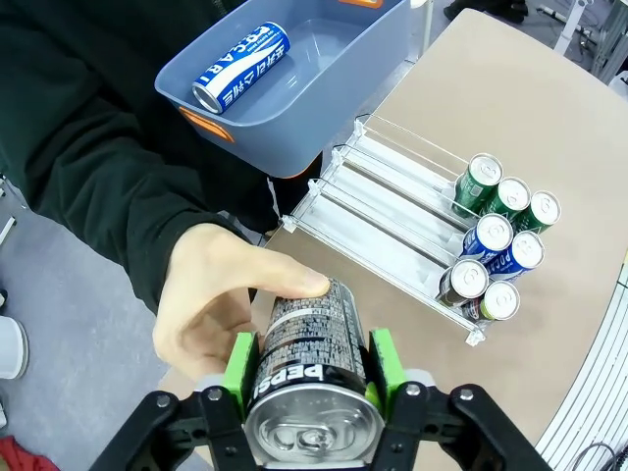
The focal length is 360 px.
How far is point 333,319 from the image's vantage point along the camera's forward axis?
0.146 m

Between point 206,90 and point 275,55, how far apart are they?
0.105m

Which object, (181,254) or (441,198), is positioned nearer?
(181,254)

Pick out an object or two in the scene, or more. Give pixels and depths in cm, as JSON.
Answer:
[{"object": "dispenser", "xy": [384, 211], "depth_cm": 59.9}]

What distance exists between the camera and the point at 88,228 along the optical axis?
277 mm

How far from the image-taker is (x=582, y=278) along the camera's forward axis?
1.687 feet

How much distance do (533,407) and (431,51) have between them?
2.500 ft

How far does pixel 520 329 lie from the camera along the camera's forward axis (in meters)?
0.509

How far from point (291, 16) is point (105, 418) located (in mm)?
1854

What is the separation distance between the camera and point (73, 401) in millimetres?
1422

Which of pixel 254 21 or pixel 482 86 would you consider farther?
pixel 482 86

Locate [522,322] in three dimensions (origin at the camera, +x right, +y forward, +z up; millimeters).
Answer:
(348, 512, -143)

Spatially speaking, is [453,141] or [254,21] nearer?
[254,21]

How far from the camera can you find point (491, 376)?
1.623 ft

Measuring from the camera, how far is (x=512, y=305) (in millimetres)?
410

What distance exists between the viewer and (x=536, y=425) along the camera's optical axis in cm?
45.2

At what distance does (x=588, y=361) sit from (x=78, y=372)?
6.907 feet

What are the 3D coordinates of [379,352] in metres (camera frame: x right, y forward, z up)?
(0.024, 0.128, -0.044)
